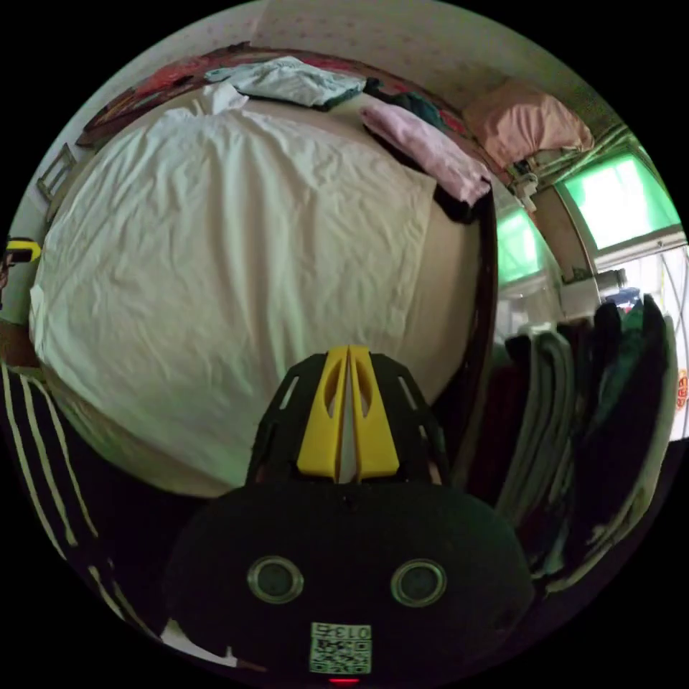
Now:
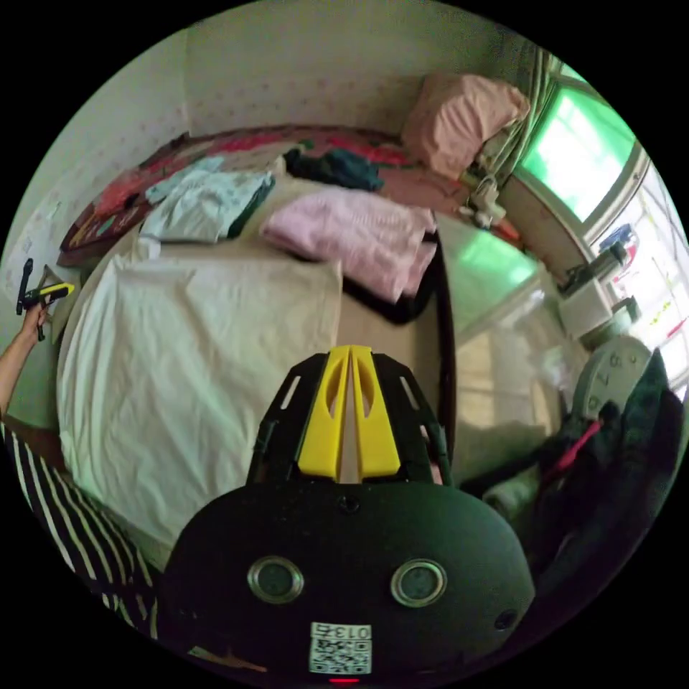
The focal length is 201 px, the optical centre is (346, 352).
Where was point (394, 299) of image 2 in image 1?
[460, 198]
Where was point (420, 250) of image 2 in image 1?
[478, 183]
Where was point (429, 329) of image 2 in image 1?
[473, 238]
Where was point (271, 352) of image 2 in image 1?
[355, 187]
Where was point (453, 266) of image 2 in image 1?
[498, 206]
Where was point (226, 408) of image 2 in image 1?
[299, 211]
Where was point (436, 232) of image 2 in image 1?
[490, 181]
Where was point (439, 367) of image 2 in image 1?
[478, 265]
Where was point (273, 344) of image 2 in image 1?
[357, 183]
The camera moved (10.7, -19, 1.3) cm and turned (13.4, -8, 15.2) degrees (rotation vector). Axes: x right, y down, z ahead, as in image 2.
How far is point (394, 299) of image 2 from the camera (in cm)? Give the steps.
Same point in image 1: (460, 198)
Lens distortion: too large to triangulate
Depth ≈ 30.7 cm
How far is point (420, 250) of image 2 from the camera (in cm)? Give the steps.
Same point in image 1: (478, 183)
Lens distortion: too large to triangulate
Depth ≈ 34.6 cm
